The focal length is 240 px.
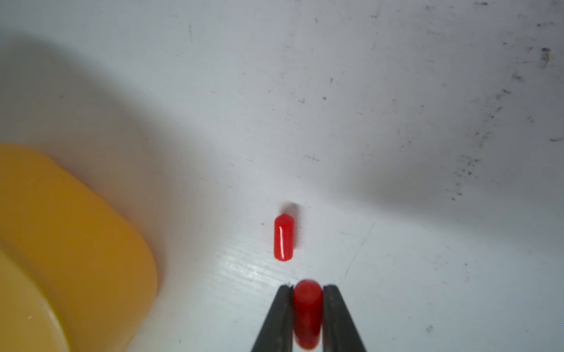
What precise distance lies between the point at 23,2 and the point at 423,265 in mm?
283

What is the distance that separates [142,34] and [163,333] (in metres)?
0.18

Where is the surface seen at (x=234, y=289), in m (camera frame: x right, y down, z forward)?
(-0.029, 0.067, 0.161)

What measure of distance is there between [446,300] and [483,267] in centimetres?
2.7

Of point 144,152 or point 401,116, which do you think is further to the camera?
point 144,152

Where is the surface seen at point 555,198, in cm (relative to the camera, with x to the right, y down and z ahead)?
(14.5, 1.1, 11.6)

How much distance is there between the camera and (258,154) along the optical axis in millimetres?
143

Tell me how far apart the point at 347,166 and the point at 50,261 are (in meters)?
0.14

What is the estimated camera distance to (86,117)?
162 millimetres

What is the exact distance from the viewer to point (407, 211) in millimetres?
132

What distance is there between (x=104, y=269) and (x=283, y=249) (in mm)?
90

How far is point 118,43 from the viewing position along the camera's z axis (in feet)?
0.49

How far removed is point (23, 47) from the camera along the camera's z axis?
16.2 centimetres

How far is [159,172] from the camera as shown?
15.8 centimetres

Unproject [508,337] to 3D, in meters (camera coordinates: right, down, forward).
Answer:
(0.131, 0.087, 0.133)

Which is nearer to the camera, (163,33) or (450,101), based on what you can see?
(450,101)

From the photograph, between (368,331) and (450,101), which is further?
(368,331)

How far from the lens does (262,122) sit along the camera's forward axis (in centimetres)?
14.0

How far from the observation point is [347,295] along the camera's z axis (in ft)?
0.48

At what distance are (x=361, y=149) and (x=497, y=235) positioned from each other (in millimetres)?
87

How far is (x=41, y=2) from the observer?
0.15 meters
